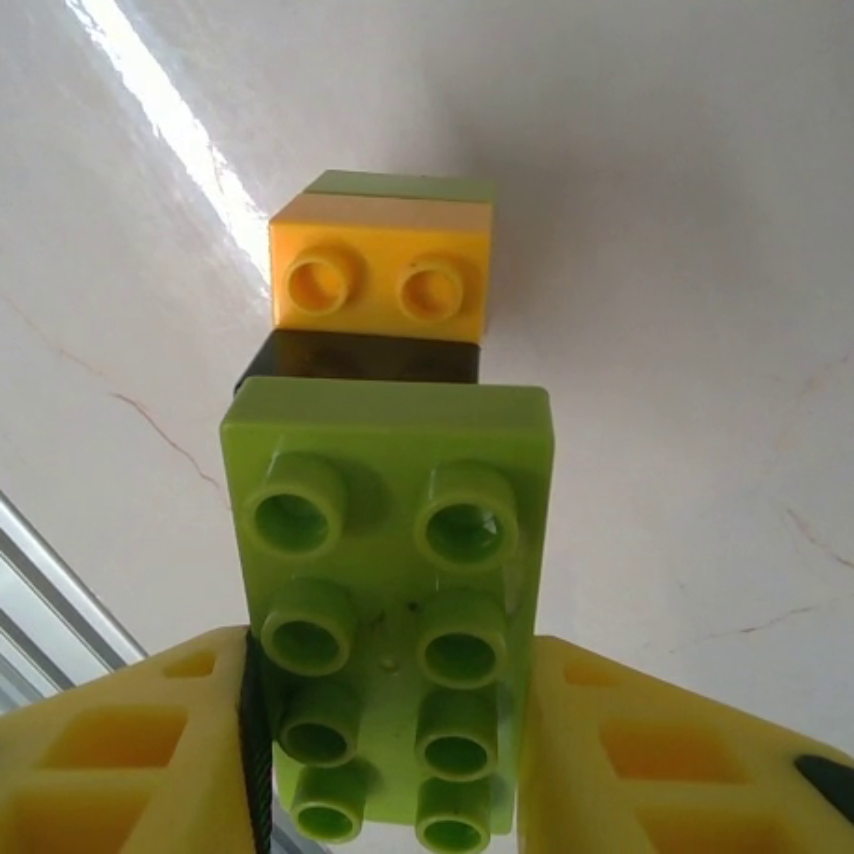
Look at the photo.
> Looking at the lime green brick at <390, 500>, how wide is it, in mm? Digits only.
31
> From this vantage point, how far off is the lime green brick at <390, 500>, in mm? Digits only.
72
